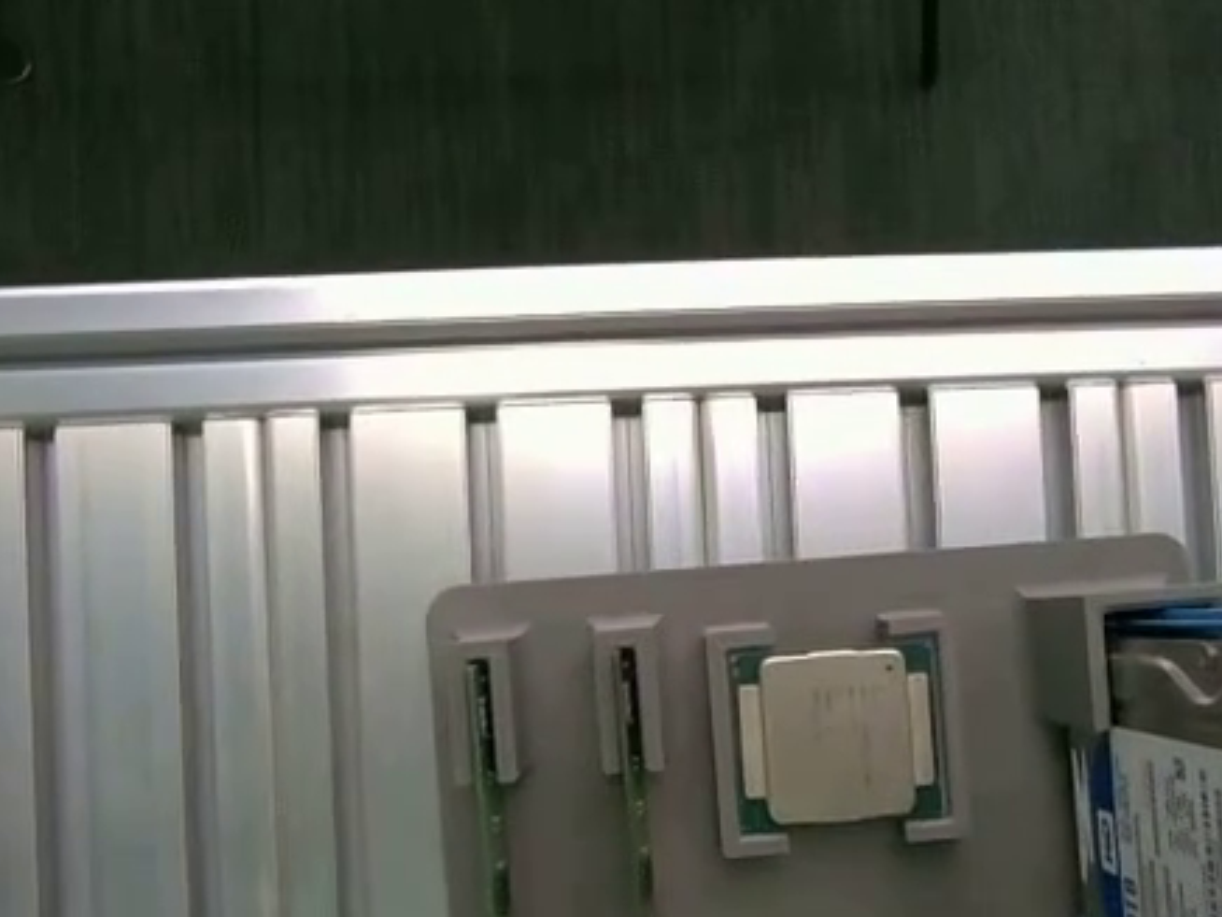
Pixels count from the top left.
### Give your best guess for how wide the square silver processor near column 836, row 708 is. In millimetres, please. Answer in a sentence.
Width-wise, the square silver processor near column 836, row 708 comes in at 37 mm.

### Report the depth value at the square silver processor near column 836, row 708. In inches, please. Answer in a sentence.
The distance from the camera to the square silver processor near column 836, row 708 is 11.1 in.

